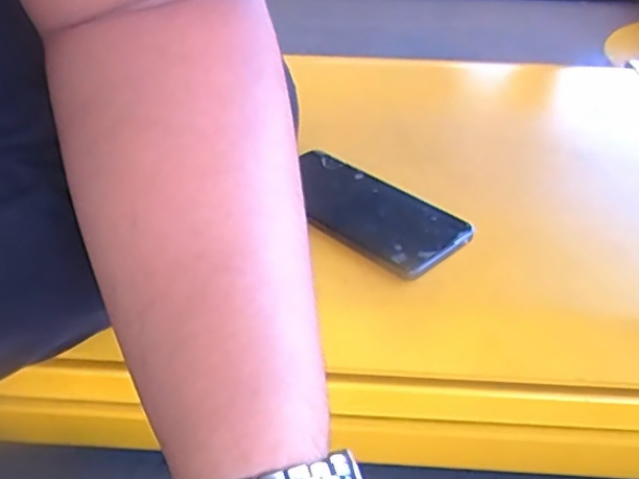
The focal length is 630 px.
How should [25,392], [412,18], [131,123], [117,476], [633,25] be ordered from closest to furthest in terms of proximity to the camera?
[131,123]
[25,392]
[117,476]
[633,25]
[412,18]

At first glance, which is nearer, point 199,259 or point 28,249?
point 199,259

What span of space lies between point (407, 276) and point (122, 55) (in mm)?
238

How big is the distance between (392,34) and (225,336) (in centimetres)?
158.6

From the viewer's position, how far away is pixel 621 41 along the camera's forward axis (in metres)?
1.362

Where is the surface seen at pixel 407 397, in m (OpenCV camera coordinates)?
(0.053, 0.095, 0.379)

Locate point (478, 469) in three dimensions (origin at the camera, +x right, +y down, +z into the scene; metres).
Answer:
(0.127, 0.184, 0.502)

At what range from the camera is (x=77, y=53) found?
264 mm

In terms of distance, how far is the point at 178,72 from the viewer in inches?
9.69

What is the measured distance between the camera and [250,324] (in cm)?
21.1

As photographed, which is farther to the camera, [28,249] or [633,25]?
[633,25]

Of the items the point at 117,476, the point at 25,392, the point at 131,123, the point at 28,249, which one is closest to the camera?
the point at 131,123

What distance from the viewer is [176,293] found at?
8.54 inches

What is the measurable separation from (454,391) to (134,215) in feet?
0.749

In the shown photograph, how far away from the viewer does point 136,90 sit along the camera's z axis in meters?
0.243

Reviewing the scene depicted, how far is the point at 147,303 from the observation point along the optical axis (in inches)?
8.68

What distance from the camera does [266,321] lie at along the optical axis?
0.706ft

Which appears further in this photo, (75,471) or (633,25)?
(633,25)

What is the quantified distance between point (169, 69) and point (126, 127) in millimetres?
28

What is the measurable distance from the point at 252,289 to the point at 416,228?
0.824 ft

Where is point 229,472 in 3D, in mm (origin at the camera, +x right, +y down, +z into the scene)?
(-27, 70, 190)

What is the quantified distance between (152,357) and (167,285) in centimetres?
2.5

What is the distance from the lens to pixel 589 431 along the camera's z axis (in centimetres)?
38.1
